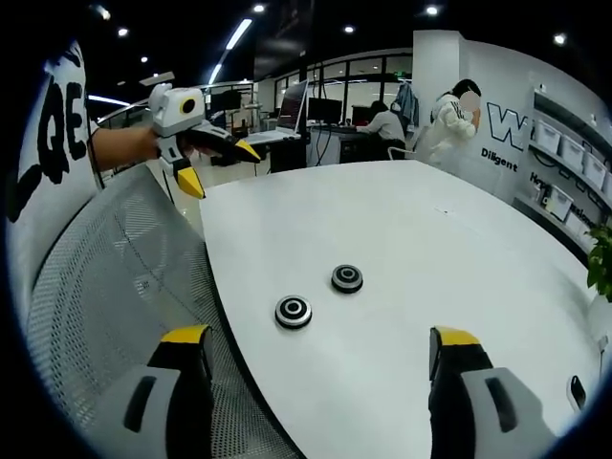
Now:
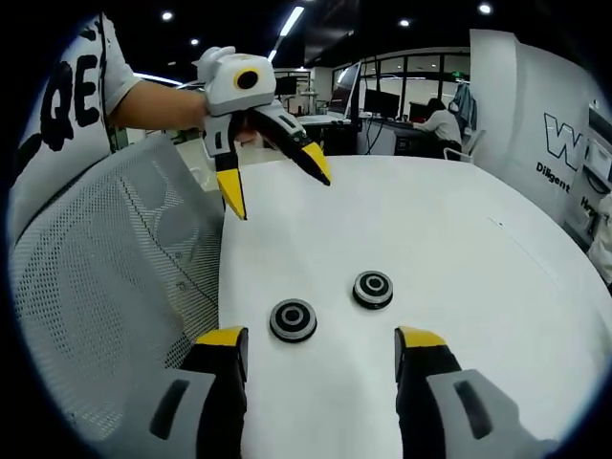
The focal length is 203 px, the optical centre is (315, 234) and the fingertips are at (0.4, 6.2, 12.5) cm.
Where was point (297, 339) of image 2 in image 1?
[299, 325]
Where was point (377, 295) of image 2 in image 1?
[351, 282]
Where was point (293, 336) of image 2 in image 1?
[296, 323]
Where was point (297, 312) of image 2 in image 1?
[296, 304]
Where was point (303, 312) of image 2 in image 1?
[301, 303]
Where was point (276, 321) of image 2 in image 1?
[281, 313]
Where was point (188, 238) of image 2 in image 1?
[177, 258]
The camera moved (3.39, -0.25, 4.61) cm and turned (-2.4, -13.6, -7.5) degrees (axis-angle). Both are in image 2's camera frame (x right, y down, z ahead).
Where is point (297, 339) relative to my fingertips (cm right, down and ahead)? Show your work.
Match in image 1: (299, 325)
Lens distortion: small
With the camera's turn undone = (299, 325) rotated by (2.4, 13.6, 7.5) degrees = (336, 316)
Shift in x = 336 - 297 = 39 px
Pixels from centre = 336 - 315 = 21 px
Depth = (focal length · move right - pixels from centre · move ahead) / shift = (203 · 3.39 - 21 · 4.61) / 39 = (688.17 - 96.81) / 39 = 591.36 / 39 = 15.2 cm
Right of the camera ≈ -1.5 cm
Down from the camera ≈ 8.8 cm
From the fingertips = (right, down, depth) - fingertips = (-1.5, 8.8, 15.2) - (0.4, 6.2, 12.5) = (-1.9, 2.6, 2.7) cm
Would the fingertips close on that exact spot? no
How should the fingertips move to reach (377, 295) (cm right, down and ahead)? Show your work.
Match in image 1: (351, 282)
Lens distortion: too large to triangulate
Estimated depth ≈ 18.9 cm
Right of the camera ≈ 6.2 cm
Down from the camera ≈ 6.2 cm
From the fingertips = (right, down, depth) - fingertips = (6.2, 6.2, 18.9) - (0.4, 6.2, 12.5) = (5.8, 0.0, 6.4) cm
Would the fingertips close on that exact spot? no
